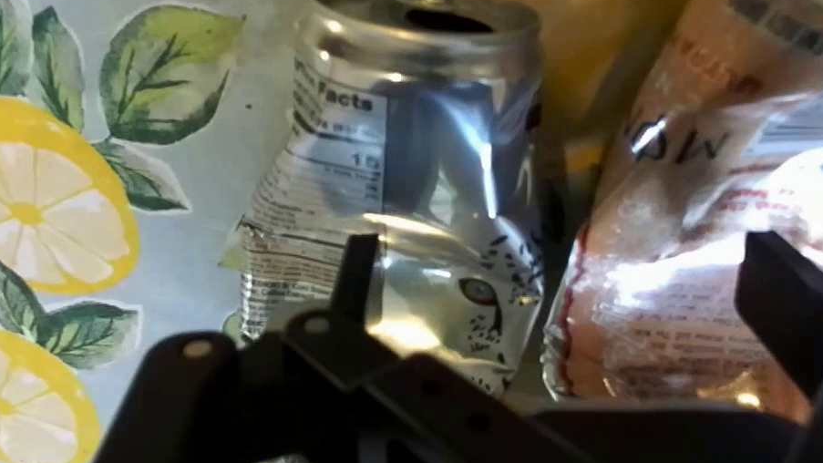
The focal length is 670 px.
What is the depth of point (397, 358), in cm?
10.0
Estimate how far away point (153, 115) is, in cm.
20.8
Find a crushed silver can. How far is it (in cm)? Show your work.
Position in the image: (404, 162)
Edge pixels: (282, 150), (536, 205)
Size in the image = sqrt((536 - 282)^2 + (205 - 150)^2) = 260 px
Actual size ≈ 6.4 cm
Depth = focal length * actual size / size in the image = 670 * 6.4 / 260 = 16.5 cm
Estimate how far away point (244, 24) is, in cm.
19.2
